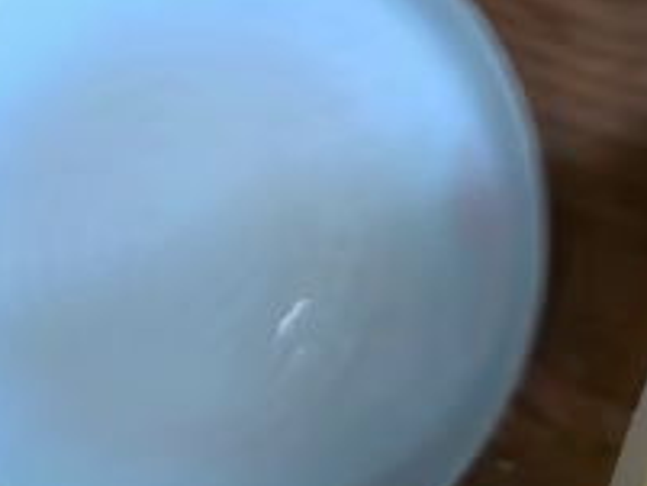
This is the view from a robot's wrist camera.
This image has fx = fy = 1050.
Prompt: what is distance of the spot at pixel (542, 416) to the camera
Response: 10.3 inches

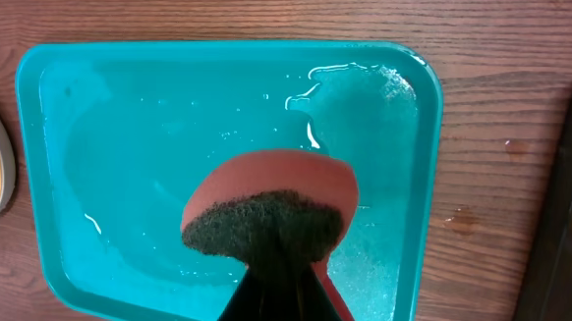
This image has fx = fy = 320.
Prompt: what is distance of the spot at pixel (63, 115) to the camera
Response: 13.2 inches

